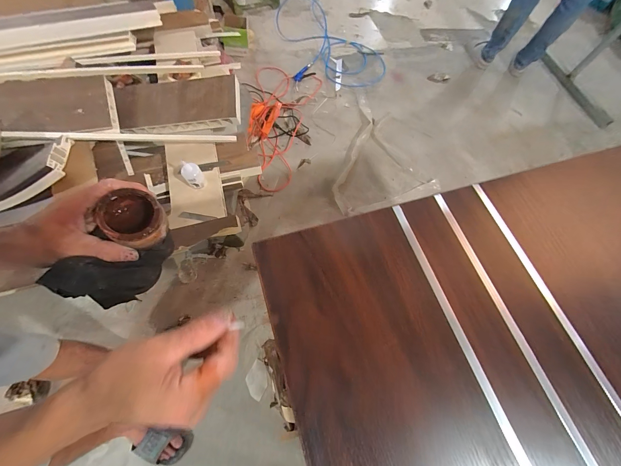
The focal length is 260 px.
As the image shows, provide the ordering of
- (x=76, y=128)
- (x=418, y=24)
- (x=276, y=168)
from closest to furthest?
(x=76, y=128)
(x=276, y=168)
(x=418, y=24)

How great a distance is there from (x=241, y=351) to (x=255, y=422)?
23.0 centimetres

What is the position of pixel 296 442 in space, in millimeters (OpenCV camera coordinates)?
(-46, 679, 851)

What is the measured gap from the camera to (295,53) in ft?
5.296

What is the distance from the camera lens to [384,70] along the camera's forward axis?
1690mm

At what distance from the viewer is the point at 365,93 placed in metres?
1.558

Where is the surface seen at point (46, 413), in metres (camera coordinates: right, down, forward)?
(-0.188, 0.129, 0.187)

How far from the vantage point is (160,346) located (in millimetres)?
195

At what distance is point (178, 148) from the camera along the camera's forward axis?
0.813 meters

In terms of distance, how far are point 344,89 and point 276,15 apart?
0.813 metres

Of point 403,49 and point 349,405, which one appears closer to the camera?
point 349,405

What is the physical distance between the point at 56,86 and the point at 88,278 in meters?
0.821

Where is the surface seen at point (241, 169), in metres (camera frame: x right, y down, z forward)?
(-0.220, -0.202, 0.839)

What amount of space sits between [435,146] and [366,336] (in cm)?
159.4

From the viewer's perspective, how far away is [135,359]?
0.189 meters

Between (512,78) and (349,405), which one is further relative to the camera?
(512,78)

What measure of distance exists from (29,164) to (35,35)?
508mm

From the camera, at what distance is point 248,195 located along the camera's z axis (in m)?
1.233

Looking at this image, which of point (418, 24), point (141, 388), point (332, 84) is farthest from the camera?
point (418, 24)

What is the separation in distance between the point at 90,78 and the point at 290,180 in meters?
0.752

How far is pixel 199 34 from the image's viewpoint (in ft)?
3.575

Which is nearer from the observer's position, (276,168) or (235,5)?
(276,168)

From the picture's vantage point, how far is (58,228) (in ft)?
0.844
